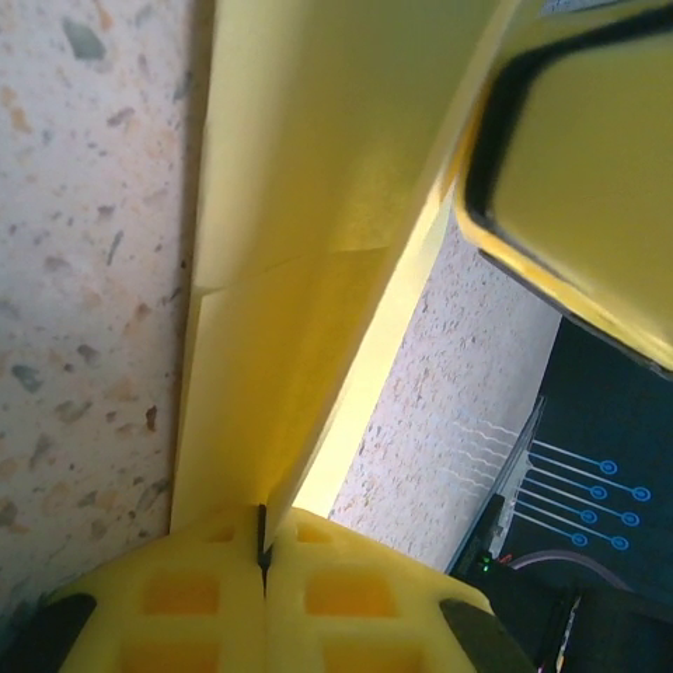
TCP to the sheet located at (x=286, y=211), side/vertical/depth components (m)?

Move 0.003 m to the right, 0.054 m up and 0.007 m forward.

